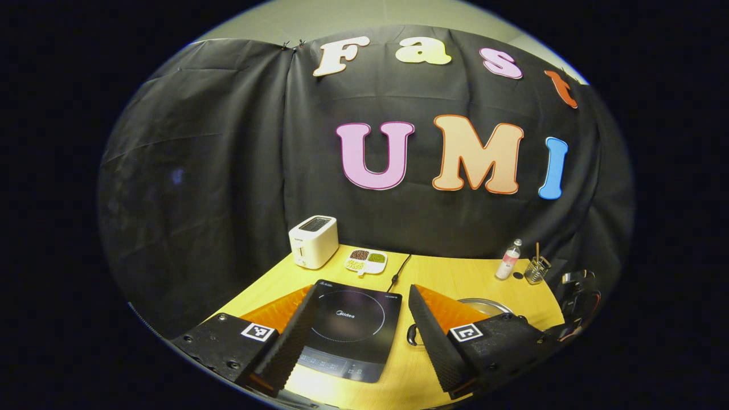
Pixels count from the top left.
Input: Depth to the white toaster at (313, 242), please.
a: 250 cm
b: 59 cm
c: 122 cm
d: 515 cm
Output: b
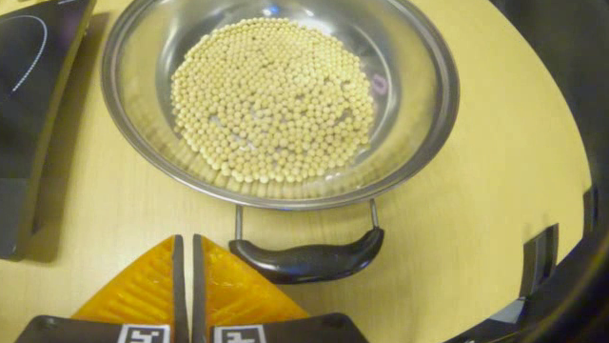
Input: Depth to pixel (391, 105), please.
a: 26 cm
b: 44 cm
Output: a
